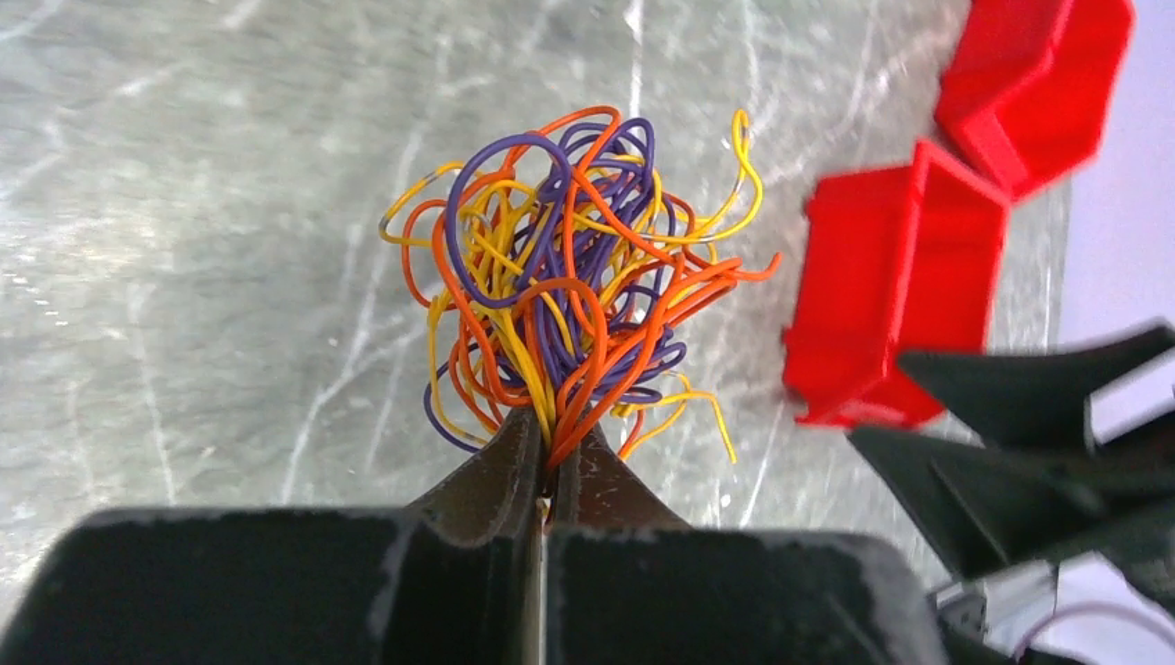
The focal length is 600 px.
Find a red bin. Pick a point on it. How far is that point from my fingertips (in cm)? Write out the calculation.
Where the fingertips would meet: at (561, 406), depth ≈ 14.9 cm
Red bin: at (908, 220), depth ≈ 33.9 cm
Forward = object depth − fingertip depth = 33.9 − 14.9 = 19.0 cm
Right of the fingertips ≈ 19.0 cm
Down from the fingertips ≈ -8.3 cm
Total distance = √(forward² + right² + down²) = √(19.0² + 19.0² + (-8.3)²) = 28.1 cm
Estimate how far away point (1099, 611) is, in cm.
67.4
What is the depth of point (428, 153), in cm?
26.9
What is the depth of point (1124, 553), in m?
0.218
